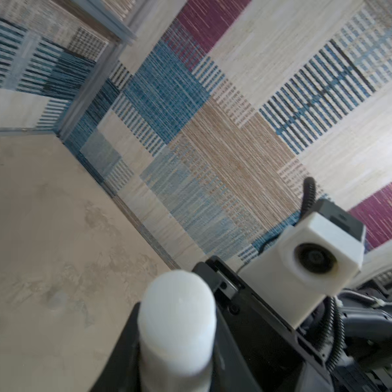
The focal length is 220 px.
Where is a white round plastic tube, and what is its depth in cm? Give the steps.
Position in the image: (177, 326)
Edges: (137, 330), (215, 330)
Apparent size = 215 - 137 = 78 px
Real size ≈ 2.2 cm
Distance from the camera = focal length · real size / apparent size = 220 · 2.2 / 78 = 6.2 cm
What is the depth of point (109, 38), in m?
0.632
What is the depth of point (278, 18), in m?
0.543
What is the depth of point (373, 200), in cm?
58.5
